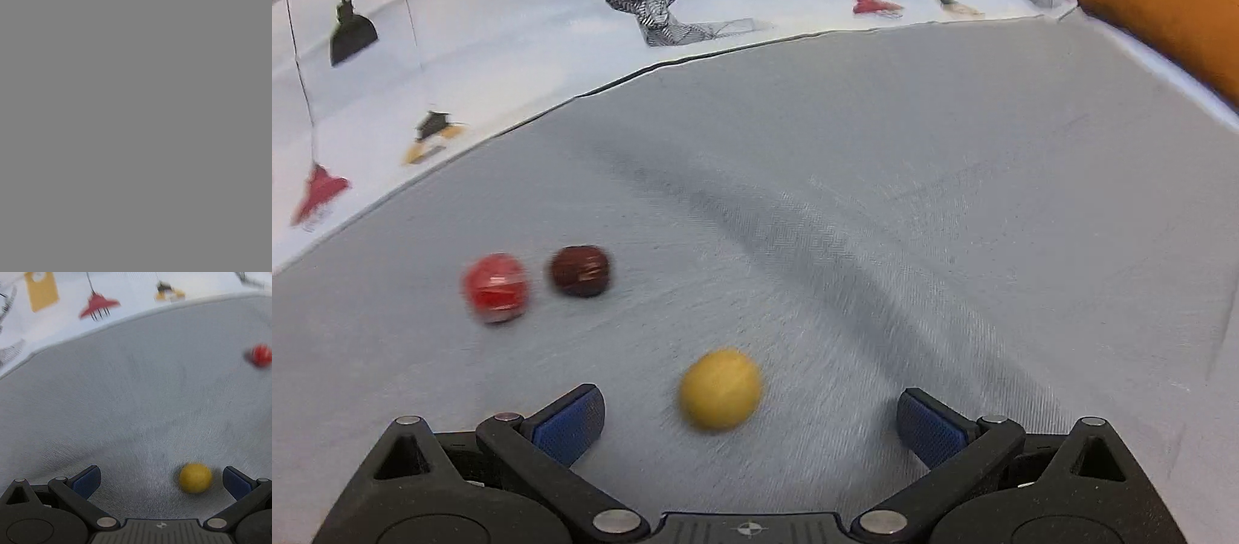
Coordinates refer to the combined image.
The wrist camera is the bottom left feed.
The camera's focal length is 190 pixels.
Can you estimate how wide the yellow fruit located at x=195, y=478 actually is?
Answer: Approximately 2.8 centimetres.
